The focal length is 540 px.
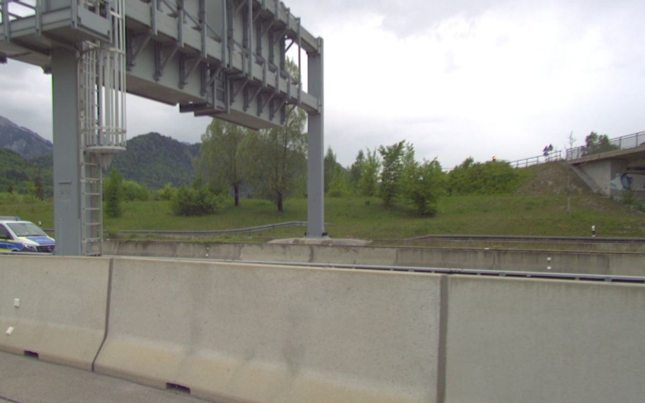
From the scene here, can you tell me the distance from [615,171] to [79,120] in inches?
2299

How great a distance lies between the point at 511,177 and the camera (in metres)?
63.5

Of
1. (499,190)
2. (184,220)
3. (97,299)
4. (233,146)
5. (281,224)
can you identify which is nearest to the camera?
(97,299)

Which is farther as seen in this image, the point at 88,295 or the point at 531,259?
the point at 531,259

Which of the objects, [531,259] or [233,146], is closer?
[531,259]

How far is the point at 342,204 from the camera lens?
188 ft

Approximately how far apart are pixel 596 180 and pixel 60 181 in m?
60.4

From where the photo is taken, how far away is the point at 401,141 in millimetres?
54405

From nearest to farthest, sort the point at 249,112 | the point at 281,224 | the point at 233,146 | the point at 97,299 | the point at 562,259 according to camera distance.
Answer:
the point at 97,299, the point at 249,112, the point at 562,259, the point at 281,224, the point at 233,146

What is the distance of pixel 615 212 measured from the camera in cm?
5211

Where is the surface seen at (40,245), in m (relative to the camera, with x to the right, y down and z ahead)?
(-10.99, 1.66, 19.55)

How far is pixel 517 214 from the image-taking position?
48055 mm

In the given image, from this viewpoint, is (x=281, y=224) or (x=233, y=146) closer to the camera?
(x=281, y=224)

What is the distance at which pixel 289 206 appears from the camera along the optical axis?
58.5 metres

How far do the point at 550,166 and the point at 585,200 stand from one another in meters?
9.11

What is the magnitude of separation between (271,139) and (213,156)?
354 inches

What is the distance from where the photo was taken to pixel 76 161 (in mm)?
9552

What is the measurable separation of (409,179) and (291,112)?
33187 mm

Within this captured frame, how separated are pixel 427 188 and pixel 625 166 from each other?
20.4 meters

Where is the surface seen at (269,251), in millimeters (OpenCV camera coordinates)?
(-2394, 2145, 23750)

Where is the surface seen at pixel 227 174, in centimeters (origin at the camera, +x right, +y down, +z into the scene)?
(-1007, -273, 5580)

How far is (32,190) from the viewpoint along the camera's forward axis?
61.5 m

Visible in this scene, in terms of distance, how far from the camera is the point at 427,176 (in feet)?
169
